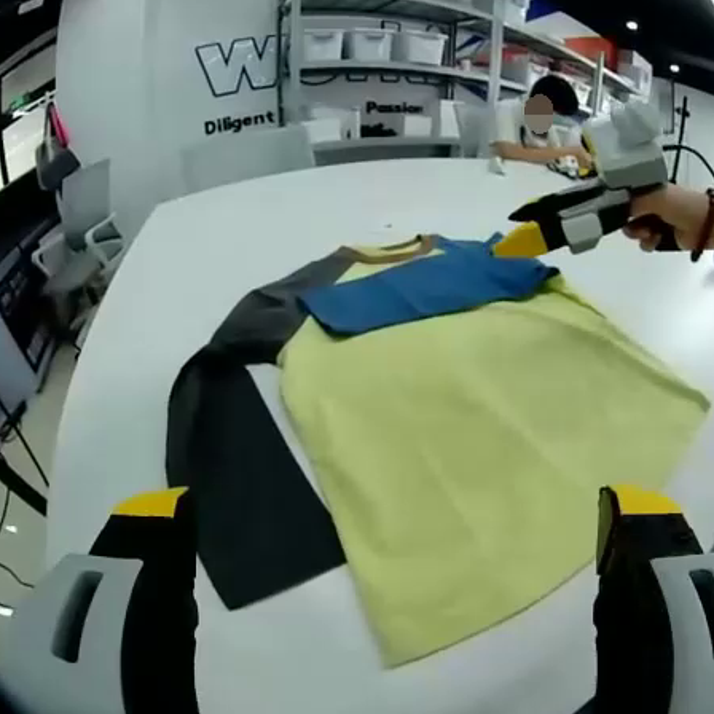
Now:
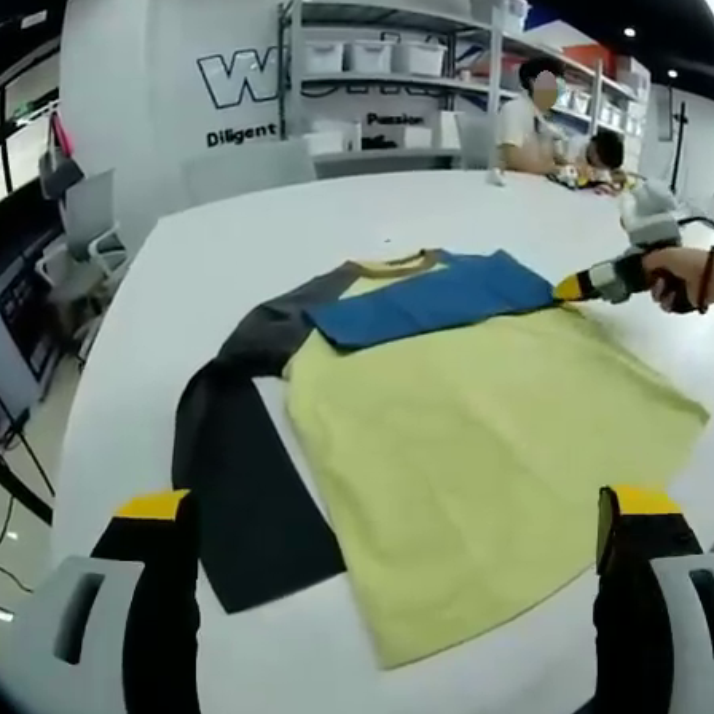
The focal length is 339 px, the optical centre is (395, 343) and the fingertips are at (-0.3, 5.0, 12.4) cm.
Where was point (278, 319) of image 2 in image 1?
[272, 305]
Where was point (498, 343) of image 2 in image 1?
[495, 329]
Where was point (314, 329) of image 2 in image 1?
[309, 315]
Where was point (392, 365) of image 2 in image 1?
[389, 351]
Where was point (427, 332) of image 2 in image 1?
[424, 317]
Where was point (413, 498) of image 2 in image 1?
[414, 488]
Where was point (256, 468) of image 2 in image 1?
[252, 458]
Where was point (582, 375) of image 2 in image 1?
[581, 361]
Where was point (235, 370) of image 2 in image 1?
[228, 358]
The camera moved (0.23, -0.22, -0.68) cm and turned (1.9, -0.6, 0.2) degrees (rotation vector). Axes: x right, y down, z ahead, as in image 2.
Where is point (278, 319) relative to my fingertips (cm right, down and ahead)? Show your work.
Match in image 1: (272, 305)
Lens distortion: small
Without the rotation = (272, 305) rotated by (-1.9, 0.6, -0.2) degrees = (276, 317)
Disparity in x = 276 − 278 = -2 px, too small to triangulate
Depth by eye ≈ 35.1 cm
Right of the camera ≈ -12.7 cm
Down from the camera ≈ -2.6 cm
Offset = (right, down, depth) − fingertips = (-12.7, -2.6, 35.1) − (-0.3, 5.0, 12.4) = (-12.4, -7.6, 22.7) cm
Is that point where the fingertips would close? no
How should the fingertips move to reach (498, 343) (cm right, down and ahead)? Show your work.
Match in image 1: (495, 329)
Lens distortion: small
Without the rotation = (495, 329) rotated by (-1.9, 0.6, -0.2) degrees = (499, 340)
Disparity in y = 340 − 343 = -3 px, too small to triangulate
Depth by eye ≈ 33.2 cm
Right of the camera ≈ 10.4 cm
Down from the camera ≈ 0.0 cm
Offset = (right, down, depth) − fingertips = (10.4, 0.0, 33.2) − (-0.3, 5.0, 12.4) = (10.7, -5.0, 20.8) cm
Is that point where the fingertips would close? no
